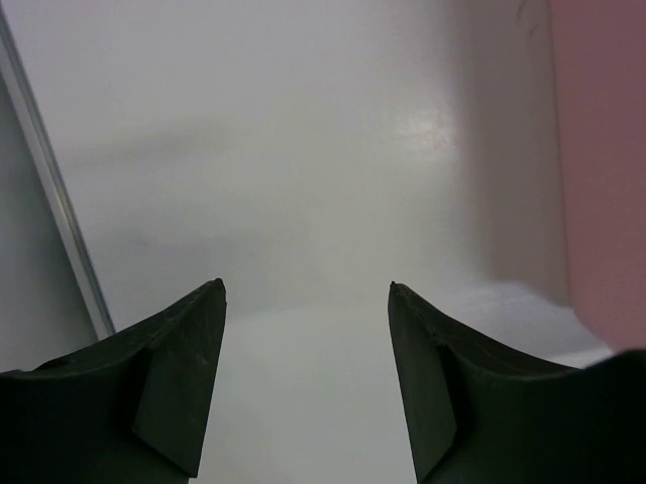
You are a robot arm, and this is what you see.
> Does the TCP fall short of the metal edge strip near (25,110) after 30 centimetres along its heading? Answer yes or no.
no
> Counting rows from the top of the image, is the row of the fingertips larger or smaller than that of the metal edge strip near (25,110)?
larger
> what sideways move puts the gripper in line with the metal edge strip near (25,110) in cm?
left: 21.2 centimetres
